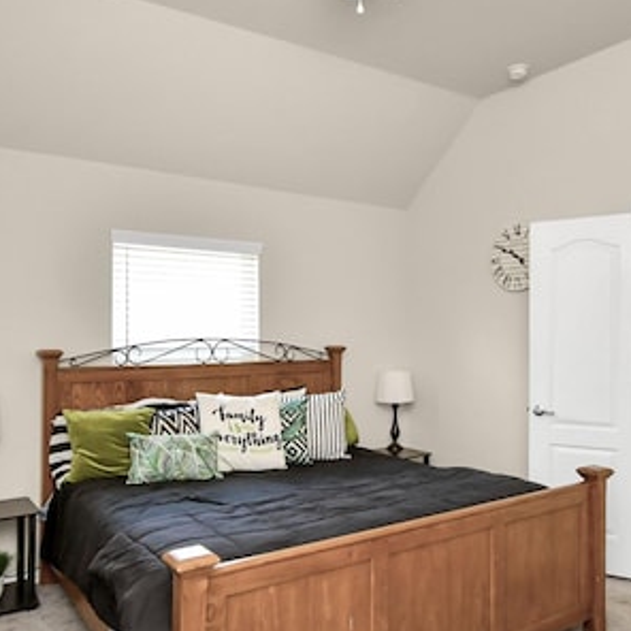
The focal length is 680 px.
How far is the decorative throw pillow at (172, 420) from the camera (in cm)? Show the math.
Edge pixels: (152, 418), (198, 418)
Actual size ~ 25.6 cm
Size in the image = 198 - 152 = 46 px
Depth = focal length * actual size / size in the image = 680 * 25.6 / 46 = 378.4 cm
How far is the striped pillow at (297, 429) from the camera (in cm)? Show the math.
Edge pixels: (293, 394), (297, 465)
Actual size ~ 41.2 cm
Size in the image = sqrt((297 - 293)**2 + (465 - 394)**2) = 71 px
Depth = focal length * actual size / size in the image = 680 * 41.2 / 71 = 394.6 cm
